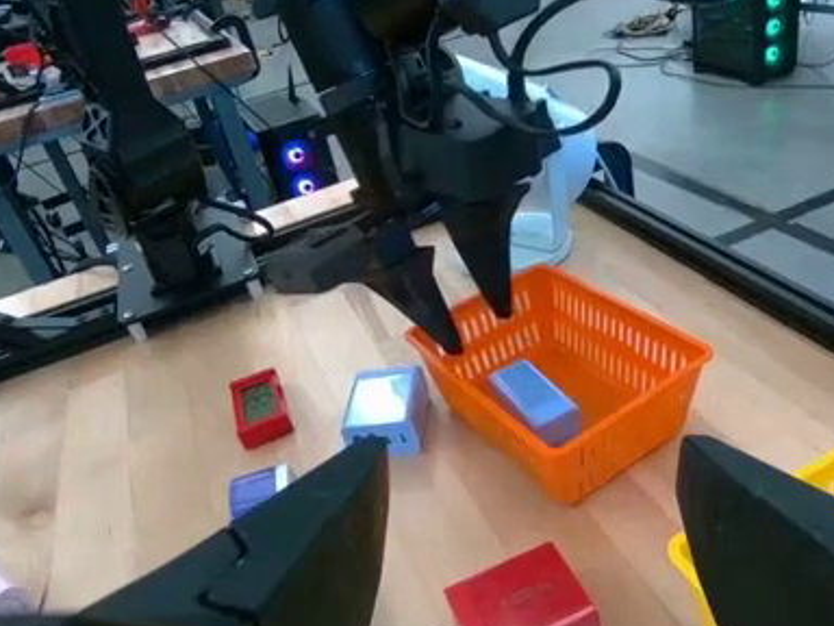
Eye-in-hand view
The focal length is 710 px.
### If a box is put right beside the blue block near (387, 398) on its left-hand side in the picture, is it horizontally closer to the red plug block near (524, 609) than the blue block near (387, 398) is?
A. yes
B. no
B.

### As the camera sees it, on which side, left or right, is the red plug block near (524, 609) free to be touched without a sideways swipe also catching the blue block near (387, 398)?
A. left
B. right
B.

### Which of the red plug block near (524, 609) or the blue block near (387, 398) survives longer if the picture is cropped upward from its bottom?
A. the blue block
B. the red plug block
A.

